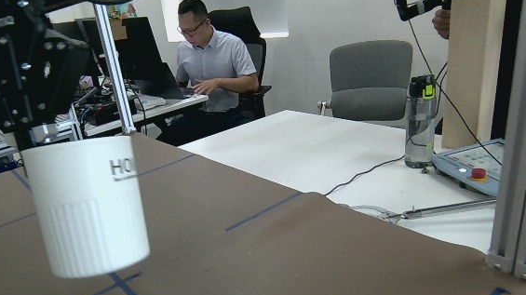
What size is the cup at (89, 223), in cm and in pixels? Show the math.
Actual size ≈ 10.7 cm
Edges: (75, 141), (99, 273)
Size in pixels = √((99 - 75)² + (273 - 141)²) = 134 px
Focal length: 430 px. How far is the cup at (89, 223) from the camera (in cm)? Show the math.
Depth = focal length × actual size / size in pixels = 430 × 10.7 / 134 = 34.3 cm
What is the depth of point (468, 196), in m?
0.96
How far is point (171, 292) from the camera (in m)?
0.63
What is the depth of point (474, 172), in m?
0.97
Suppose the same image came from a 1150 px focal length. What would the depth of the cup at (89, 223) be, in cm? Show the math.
Depth = focal length × actual size / size in pixels = 1150 × 10.7 / 134 = 91.8 cm
